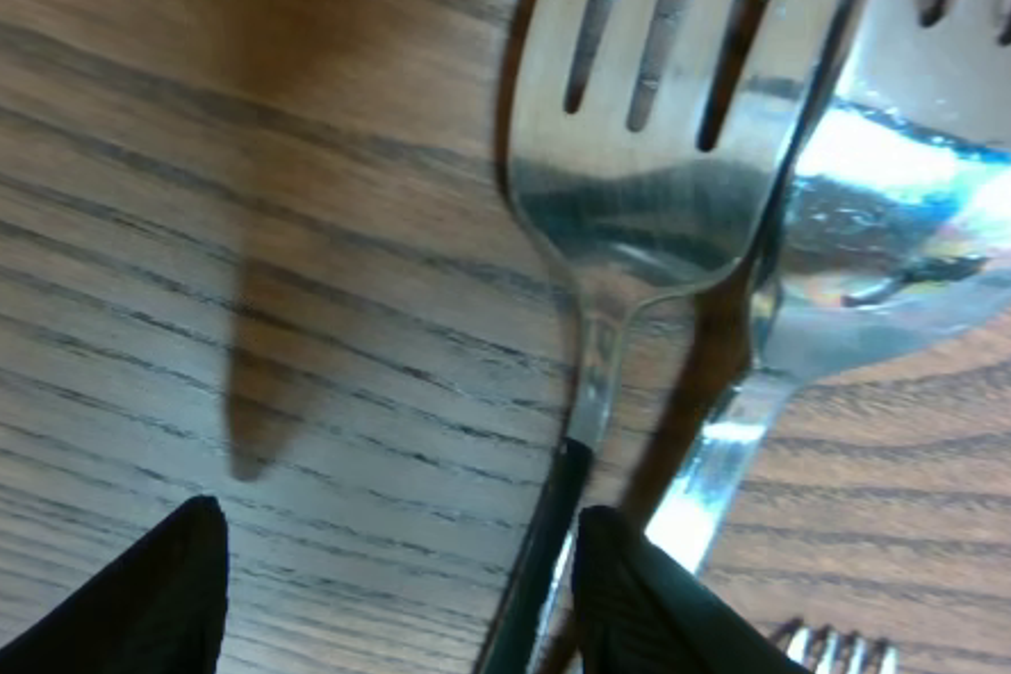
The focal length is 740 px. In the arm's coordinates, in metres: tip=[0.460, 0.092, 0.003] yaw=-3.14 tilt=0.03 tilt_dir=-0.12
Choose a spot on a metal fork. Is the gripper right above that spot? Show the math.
Metal fork: at (638, 201)
Spot straight below the gripper: (400, 481)
Error right in the picture ~ 0.025 m
Error up in the picture ~ 0.045 m
Picture right, in the arm's axes = (cos(yaw), sin(yaw)) = (cos(-3.14), sin(-3.14)) = (-1.000, -0.002)
Picture up, in the arm's axes = (-sin(yaw), cos(yaw)) = (0.002, -1.000)
Move = error right * picture right + error up * picture up = 0.025 * (-1.000, -0.002) + 0.045 * (0.002, -1.000) = (-0.025, -0.045) m
Goal = tip + move = (0.460, 0.092) + (-0.025, -0.045) = (0.435, 0.047) m
Distance to move = sqrt((-0.025)**2 + (-0.045)**2) = 0.051 m
Lined up (within 0.02 m)? 0.051 >= 0.02, so no
